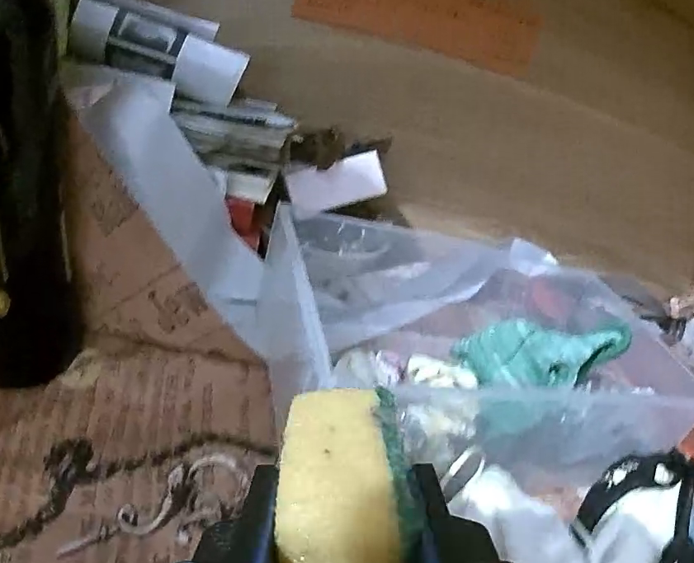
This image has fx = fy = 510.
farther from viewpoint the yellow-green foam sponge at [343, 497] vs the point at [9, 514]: The point at [9, 514].
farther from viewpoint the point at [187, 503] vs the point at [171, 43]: The point at [171, 43].
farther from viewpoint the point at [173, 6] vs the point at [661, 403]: The point at [173, 6].
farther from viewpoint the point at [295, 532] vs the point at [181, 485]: The point at [181, 485].
